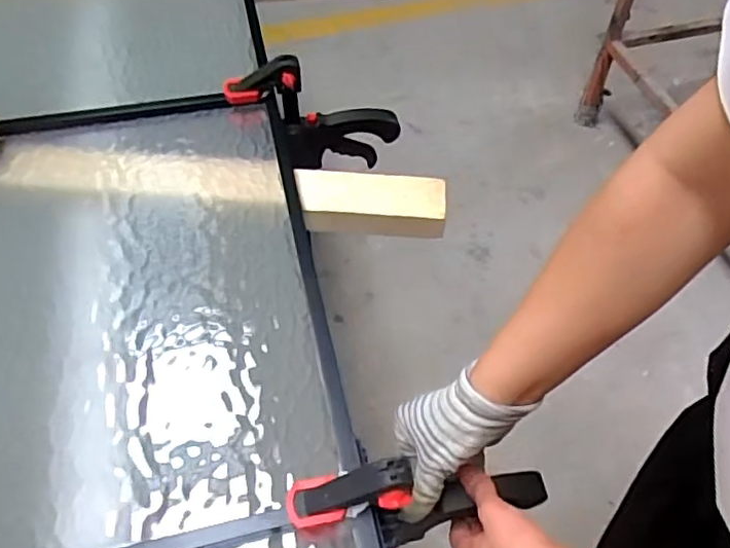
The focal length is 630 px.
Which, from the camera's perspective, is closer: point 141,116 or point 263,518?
point 263,518

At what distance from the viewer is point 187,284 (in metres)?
0.575

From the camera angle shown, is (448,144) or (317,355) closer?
(317,355)

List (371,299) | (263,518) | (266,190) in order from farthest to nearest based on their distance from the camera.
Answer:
(371,299) > (266,190) > (263,518)

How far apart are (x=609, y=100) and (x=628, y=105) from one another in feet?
0.237

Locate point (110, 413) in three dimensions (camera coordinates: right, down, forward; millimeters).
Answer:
(-197, 108, 500)

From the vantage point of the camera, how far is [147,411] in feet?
1.648

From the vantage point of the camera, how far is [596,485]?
128.4cm

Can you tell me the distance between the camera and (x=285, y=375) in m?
0.524

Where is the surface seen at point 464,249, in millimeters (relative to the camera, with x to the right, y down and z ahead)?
(259, -65, 1623)

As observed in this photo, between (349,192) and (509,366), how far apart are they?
0.320 m

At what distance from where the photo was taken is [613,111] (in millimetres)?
1858

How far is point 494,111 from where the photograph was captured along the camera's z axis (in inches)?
77.64

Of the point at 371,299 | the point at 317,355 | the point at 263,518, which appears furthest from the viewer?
the point at 371,299

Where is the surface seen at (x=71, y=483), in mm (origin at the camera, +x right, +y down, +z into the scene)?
(-213, 152, 472)

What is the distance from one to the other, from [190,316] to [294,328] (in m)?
0.090

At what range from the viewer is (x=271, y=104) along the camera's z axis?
0.714m

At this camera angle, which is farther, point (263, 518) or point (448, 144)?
point (448, 144)

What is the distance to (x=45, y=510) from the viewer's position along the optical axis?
46.2 cm

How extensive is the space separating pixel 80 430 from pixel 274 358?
154 millimetres

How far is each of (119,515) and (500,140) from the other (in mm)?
1753

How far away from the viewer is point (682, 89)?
6.989 feet

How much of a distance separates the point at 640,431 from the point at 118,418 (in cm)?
111.2
